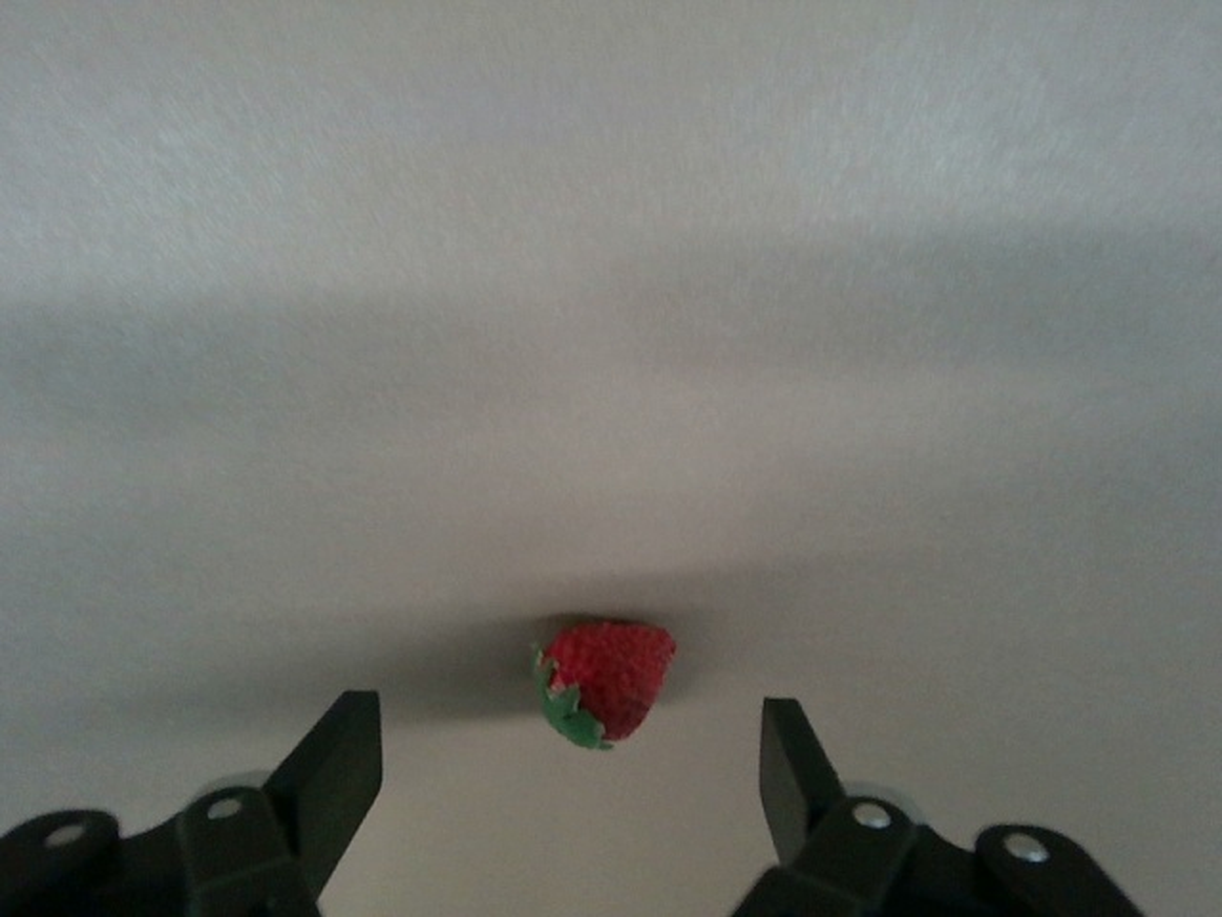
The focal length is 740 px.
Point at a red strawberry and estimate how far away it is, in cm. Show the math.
Position in the image: (600, 677)
Opposite edges: (605, 621), (605, 747)
Size in the image = 747 − 621 = 126 px
Actual size ≈ 3.0 cm
Depth = focal length × actual size / size in the image = 740 × 3.0 / 126 = 17.6 cm
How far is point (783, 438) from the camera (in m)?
0.184
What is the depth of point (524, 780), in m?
0.211
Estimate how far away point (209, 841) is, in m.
0.100
